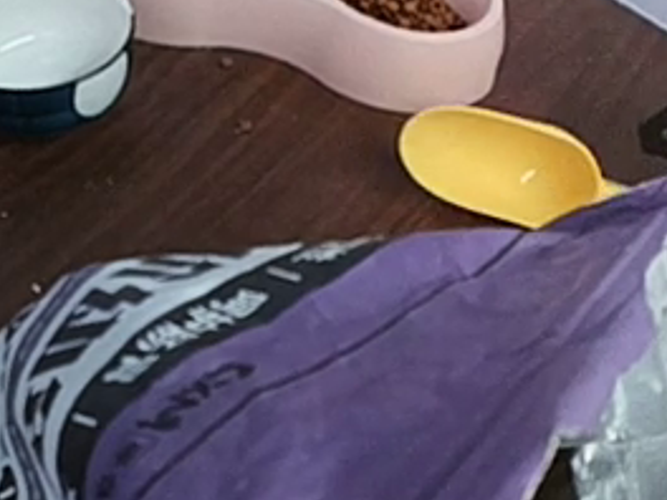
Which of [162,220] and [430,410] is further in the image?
[162,220]

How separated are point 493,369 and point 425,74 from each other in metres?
0.440

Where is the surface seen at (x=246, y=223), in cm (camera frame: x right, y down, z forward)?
(-4.8, -1.5, 46.8)

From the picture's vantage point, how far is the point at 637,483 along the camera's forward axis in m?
0.171

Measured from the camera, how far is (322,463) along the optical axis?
96 millimetres

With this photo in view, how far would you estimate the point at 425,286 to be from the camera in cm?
13.6

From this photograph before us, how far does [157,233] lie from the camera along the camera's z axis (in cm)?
45.3

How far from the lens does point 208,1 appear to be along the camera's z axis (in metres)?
0.526

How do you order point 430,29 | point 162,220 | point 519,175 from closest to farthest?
1. point 162,220
2. point 519,175
3. point 430,29

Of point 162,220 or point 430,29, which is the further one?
point 430,29

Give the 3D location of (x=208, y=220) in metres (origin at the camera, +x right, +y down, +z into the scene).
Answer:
(-0.069, -0.016, 0.465)

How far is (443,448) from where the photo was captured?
0.306 feet

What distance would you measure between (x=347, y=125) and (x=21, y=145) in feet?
0.654

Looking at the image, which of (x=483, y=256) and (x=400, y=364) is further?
(x=483, y=256)

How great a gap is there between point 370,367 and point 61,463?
5.1 cm

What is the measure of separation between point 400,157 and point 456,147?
3.7 centimetres

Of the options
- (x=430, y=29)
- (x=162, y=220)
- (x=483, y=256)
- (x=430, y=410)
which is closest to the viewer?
(x=430, y=410)

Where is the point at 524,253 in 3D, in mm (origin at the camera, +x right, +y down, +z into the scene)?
(33, 0, 143)

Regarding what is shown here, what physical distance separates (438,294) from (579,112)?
488 mm

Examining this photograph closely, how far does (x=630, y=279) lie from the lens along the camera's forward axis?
0.420 feet

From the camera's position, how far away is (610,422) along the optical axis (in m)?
0.173

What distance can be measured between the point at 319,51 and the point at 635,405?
0.403 meters

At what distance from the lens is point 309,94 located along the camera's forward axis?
539 millimetres
